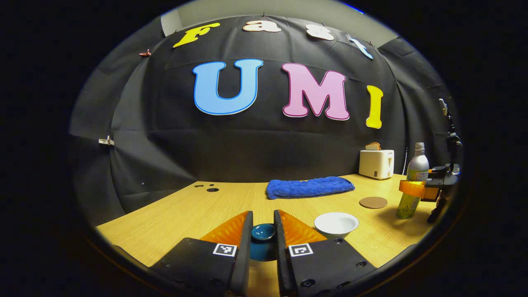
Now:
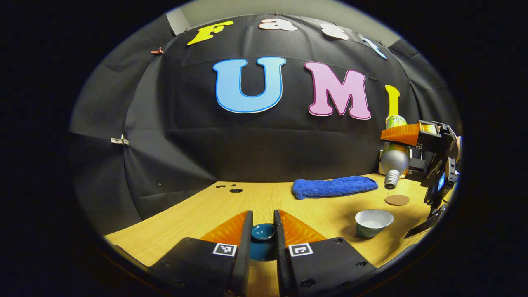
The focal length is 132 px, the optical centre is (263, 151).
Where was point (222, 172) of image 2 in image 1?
[200, 172]
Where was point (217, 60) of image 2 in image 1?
[197, 63]
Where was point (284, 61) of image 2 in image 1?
[261, 63]
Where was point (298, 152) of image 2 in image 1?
[273, 153]
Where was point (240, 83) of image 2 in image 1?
[217, 85]
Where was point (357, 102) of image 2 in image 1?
[334, 103]
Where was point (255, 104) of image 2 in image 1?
[229, 106]
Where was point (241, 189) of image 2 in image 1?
[218, 189]
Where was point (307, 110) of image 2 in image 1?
[282, 111]
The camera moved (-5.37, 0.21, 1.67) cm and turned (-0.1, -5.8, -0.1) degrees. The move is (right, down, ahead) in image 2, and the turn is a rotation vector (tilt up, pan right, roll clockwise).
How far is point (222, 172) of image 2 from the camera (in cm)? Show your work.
Match in image 1: (200, 172)
Lens distortion: too large to triangulate
Depth ≈ 60.6 cm
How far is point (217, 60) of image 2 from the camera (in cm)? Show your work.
Match in image 1: (197, 63)
Lens distortion: too large to triangulate
Depth ≈ 46.8 cm
